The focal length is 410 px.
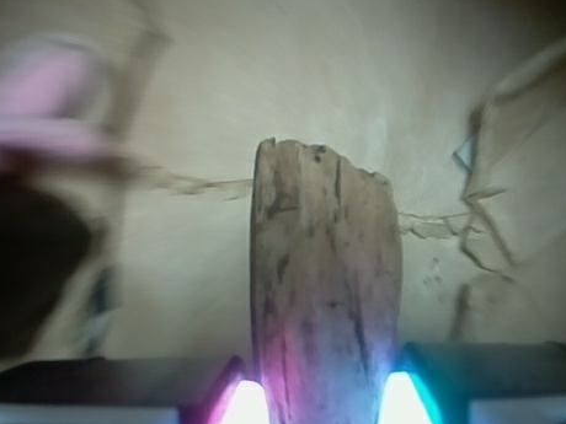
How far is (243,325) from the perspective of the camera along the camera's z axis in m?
0.11

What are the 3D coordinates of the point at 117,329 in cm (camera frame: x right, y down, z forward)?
(-4.6, 3.2, 11.1)

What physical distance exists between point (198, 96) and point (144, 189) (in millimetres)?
29

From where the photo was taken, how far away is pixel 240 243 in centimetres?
11.2

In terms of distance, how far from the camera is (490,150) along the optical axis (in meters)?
0.11

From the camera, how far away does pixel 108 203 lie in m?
0.11

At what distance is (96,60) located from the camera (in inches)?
4.42

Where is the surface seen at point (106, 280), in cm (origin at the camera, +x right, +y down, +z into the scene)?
(-4.8, 1.9, 11.1)

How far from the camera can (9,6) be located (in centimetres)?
11.2

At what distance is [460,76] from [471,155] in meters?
0.02

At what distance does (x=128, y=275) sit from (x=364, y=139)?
0.07 m

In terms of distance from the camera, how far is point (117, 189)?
0.11m

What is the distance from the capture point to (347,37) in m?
0.11
